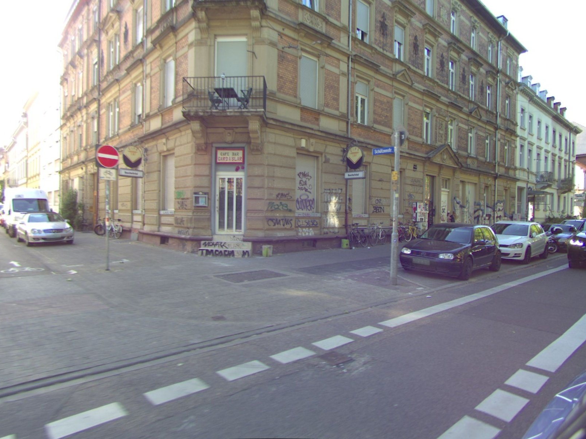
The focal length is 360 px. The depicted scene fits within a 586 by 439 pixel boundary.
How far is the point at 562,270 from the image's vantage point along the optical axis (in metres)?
11.5

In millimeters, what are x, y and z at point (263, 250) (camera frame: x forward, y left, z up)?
(12569, 1048, -1031)

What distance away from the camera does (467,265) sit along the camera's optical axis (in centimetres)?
953

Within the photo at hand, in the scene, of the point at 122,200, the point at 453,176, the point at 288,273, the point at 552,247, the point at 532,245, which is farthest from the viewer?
the point at 453,176

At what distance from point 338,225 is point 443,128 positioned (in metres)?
11.2

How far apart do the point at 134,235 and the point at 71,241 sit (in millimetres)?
2669

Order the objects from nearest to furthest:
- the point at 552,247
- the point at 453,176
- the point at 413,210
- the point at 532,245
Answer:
the point at 532,245, the point at 552,247, the point at 413,210, the point at 453,176

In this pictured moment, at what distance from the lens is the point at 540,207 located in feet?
121

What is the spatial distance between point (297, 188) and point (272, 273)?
5.73m

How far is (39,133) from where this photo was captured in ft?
130

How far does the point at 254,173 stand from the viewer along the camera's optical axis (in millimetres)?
12754

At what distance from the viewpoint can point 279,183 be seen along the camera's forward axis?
43.2 feet

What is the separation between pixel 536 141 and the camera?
35.6 metres

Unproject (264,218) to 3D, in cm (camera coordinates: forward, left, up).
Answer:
(1282, 100, 4)

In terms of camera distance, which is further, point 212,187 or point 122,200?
point 122,200

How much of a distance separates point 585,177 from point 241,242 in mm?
59115

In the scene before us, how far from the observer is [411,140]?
19.9 metres

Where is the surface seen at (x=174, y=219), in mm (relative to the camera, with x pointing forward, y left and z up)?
(13792, 4552, 3)

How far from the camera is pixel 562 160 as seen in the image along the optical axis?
141 feet

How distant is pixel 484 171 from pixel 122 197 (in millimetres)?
24102

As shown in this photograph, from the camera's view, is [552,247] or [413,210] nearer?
[552,247]

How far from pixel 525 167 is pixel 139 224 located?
107 ft

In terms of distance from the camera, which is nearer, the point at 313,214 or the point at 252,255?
the point at 252,255
